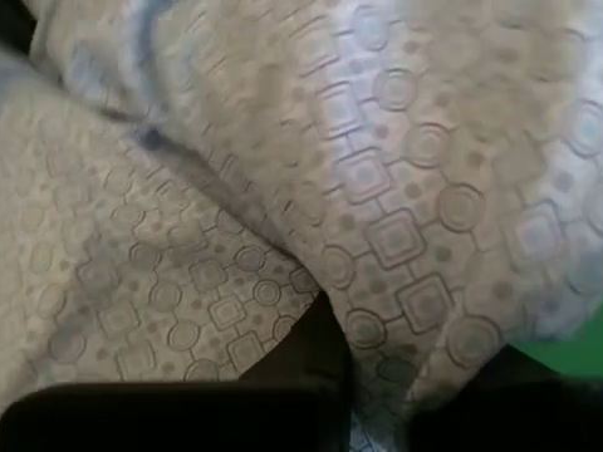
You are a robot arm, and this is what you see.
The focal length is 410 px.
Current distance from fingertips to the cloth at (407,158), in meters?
0.045 meters
